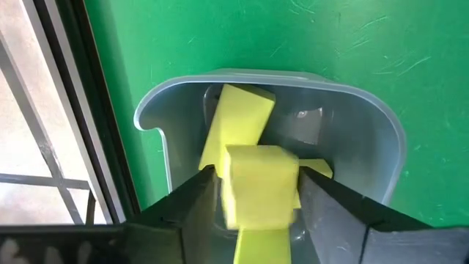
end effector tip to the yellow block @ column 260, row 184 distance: 11 mm
